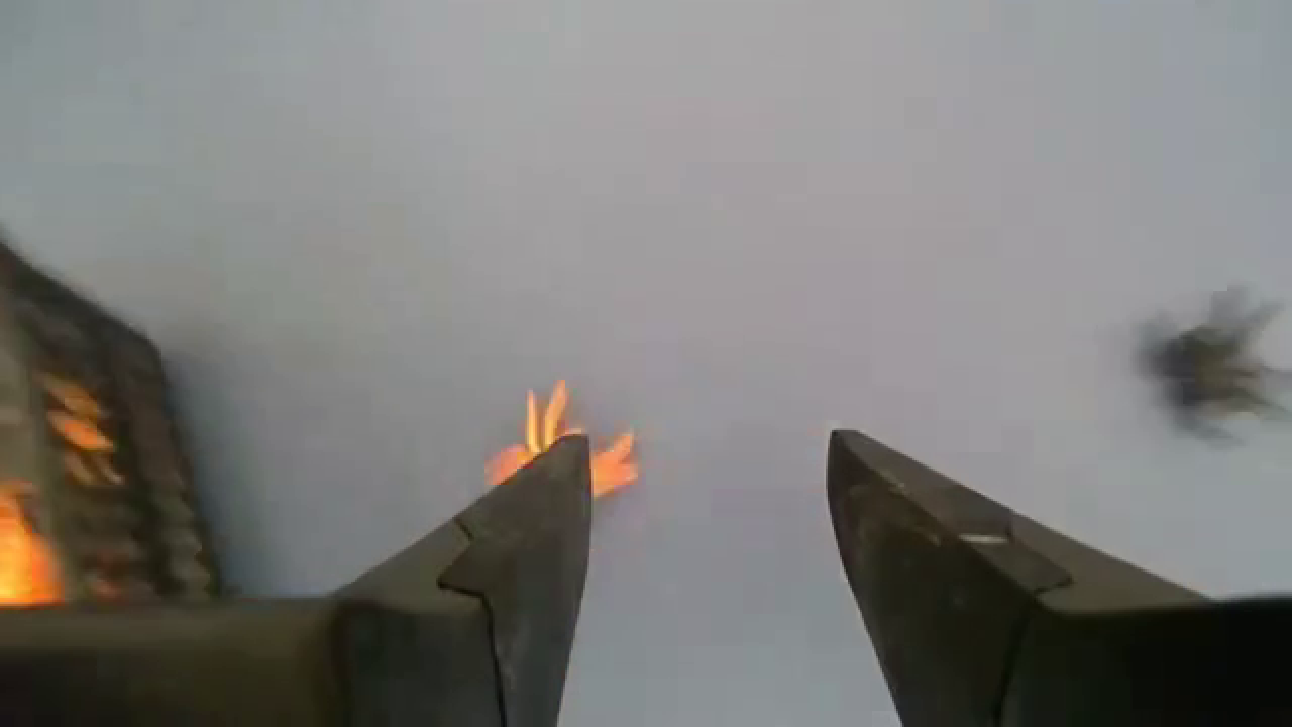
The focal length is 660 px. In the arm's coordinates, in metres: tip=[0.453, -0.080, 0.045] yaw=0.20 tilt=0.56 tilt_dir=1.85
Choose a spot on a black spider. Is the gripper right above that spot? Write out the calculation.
Black spider: pixel (1218, 380)
Spot straight below the gripper: (698, 481)
Gap right in the image ~ 0.125 m
Gap up in the image ~ 0.025 m
Image right, in the arm's axes = (cos(yaw), sin(yaw)) = (cos(0.20), sin(0.20)) = (0.980, 0.199)
Image up, in the arm's axes = (-sin(yaw), cos(yaw)) = (-0.199, 0.980)
Move = gap right * image right + gap up * image up = 0.125 * (0.980, 0.199) + 0.025 * (-0.199, 0.980) = (0.118, 0.049) m
Goal = tip + move = (0.453, -0.080) + (0.118, 0.049) = (0.571, -0.031) m
Length of the move = sqrt(0.118**2 + 0.049**2) = 0.128 m
Lined up (within 0.02 m)? 0.128 >= 0.02, so no
